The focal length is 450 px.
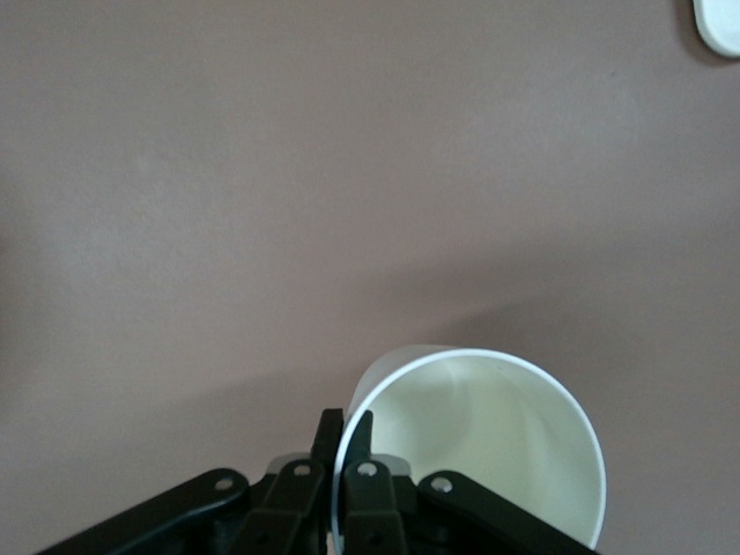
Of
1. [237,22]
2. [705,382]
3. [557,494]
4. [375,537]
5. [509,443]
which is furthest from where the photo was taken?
[705,382]

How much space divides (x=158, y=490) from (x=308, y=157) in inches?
10.20

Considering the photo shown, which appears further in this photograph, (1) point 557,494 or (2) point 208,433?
(2) point 208,433

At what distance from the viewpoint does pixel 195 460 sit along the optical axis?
0.318 metres

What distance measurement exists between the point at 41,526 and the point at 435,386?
1.006ft

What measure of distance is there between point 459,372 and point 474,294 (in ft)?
0.426

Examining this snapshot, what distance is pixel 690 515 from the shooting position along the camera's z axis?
1.172 feet

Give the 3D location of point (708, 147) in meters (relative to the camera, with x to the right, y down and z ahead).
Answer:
(0.254, -0.102, 0.337)

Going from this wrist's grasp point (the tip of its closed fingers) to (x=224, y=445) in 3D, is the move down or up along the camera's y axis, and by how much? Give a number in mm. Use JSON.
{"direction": "down", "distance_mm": 55}

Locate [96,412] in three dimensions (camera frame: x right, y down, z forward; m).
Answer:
(-0.193, 0.090, 0.310)

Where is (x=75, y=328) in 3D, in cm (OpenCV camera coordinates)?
(-20.4, 3.2, 30.5)

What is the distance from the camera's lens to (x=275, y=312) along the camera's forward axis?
316mm

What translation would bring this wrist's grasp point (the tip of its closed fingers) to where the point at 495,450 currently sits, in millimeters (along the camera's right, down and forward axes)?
(64, 11, 31)

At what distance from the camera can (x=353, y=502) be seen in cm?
10.2

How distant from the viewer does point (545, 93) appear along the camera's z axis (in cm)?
32.2

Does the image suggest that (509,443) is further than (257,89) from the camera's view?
No

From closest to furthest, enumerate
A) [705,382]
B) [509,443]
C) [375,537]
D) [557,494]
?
[375,537]
[557,494]
[509,443]
[705,382]

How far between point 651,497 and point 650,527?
0.025 metres

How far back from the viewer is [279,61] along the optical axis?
0.998 ft

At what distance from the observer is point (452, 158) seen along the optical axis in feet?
1.049

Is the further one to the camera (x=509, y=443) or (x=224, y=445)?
(x=224, y=445)

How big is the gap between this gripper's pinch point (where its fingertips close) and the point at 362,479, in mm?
51

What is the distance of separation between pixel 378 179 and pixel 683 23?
25.5cm

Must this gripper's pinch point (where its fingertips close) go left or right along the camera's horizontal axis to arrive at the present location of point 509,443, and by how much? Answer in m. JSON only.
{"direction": "right", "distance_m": 0.068}

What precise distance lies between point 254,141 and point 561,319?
256 millimetres

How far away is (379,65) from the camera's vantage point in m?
0.310

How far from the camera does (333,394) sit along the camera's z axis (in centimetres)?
32.3
